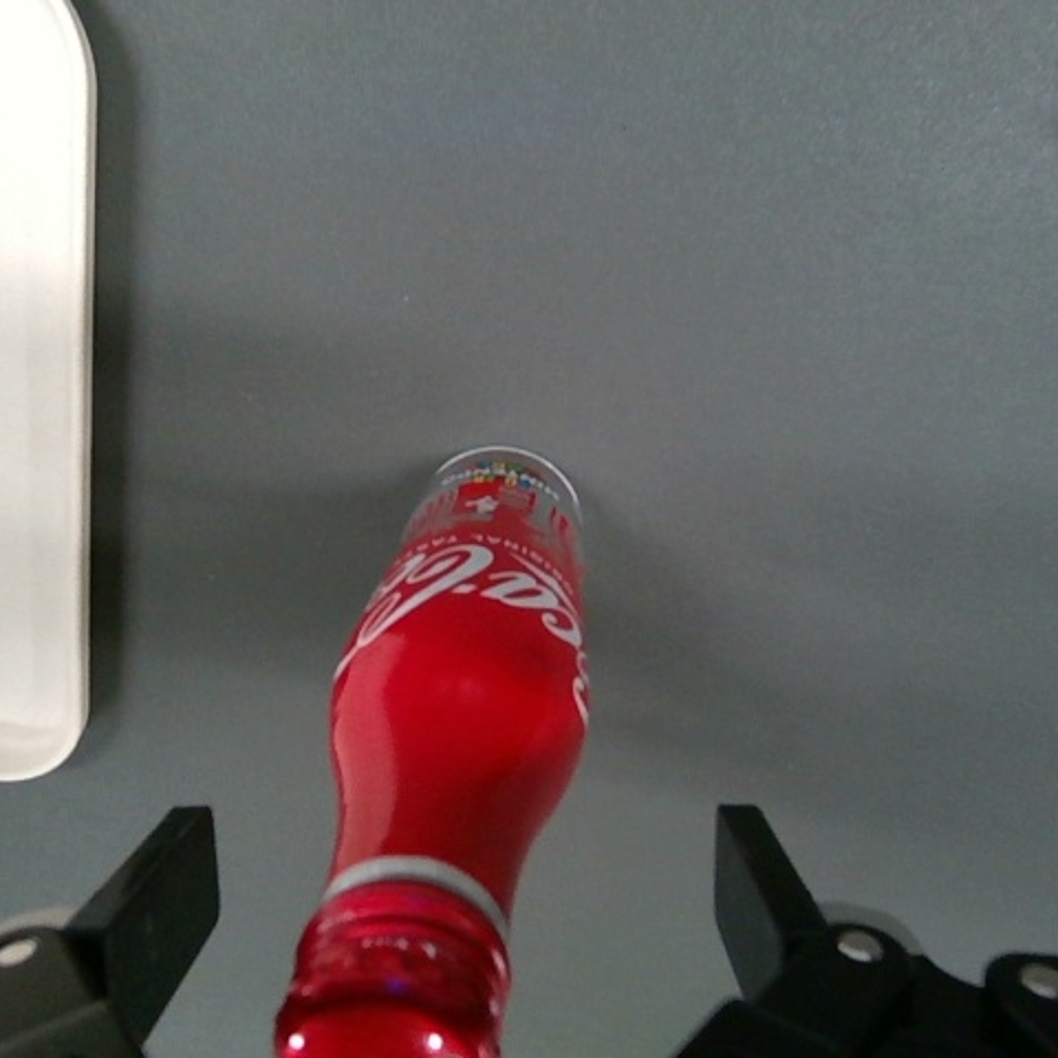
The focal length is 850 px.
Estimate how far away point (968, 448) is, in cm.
26.0
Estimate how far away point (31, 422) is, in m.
0.266
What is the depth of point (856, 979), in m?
0.089
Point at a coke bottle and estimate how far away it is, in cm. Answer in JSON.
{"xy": [459, 717], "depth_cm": 14.1}
